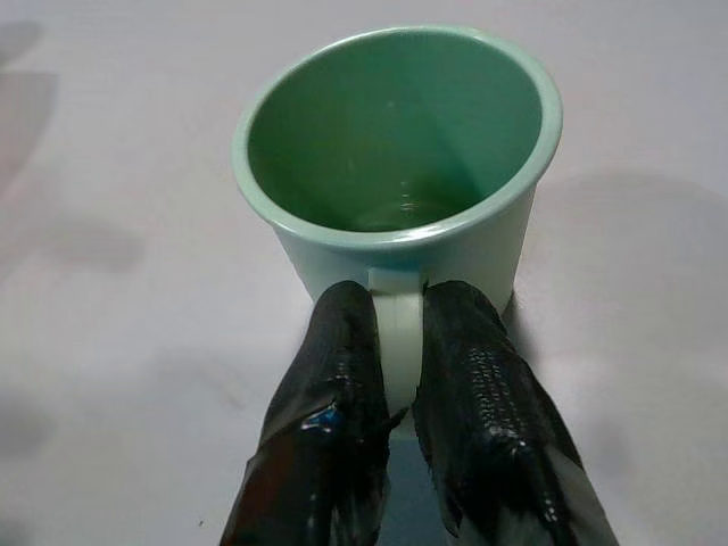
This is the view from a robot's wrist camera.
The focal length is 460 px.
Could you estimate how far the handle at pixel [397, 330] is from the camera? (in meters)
0.086 meters
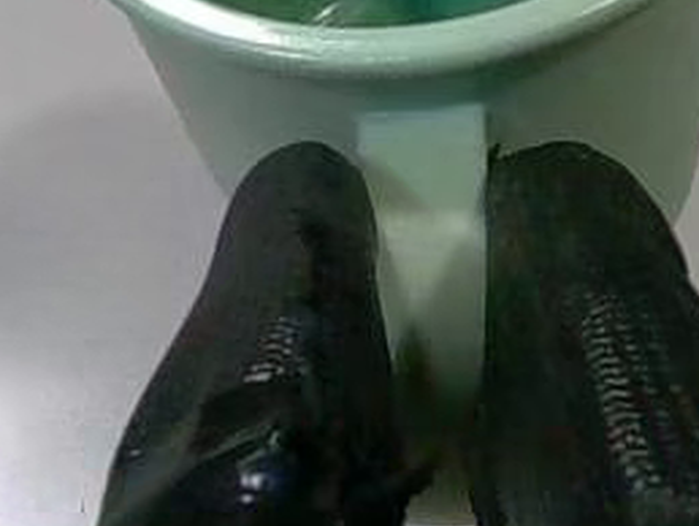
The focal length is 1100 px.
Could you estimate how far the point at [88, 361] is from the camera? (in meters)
0.237 meters
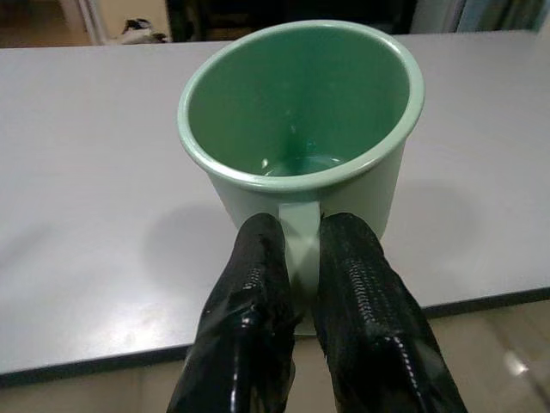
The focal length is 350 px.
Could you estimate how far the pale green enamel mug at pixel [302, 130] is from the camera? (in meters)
0.176 meters
